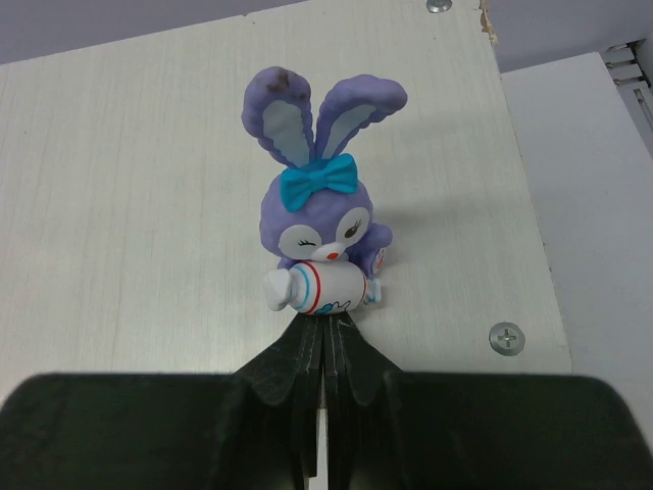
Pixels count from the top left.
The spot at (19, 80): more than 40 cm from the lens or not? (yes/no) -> no
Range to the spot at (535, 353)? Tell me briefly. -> Roughly 14.0 cm.
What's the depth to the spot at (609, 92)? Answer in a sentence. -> That's 53.2 cm.
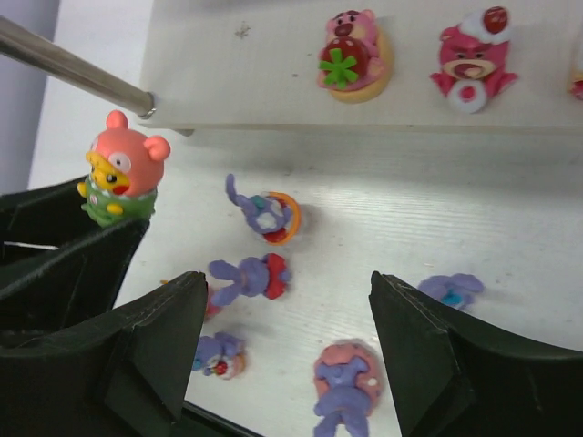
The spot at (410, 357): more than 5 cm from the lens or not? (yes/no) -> yes
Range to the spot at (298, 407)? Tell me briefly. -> Roughly 34.1 cm.
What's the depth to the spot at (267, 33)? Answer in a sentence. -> That's 32.0 cm.
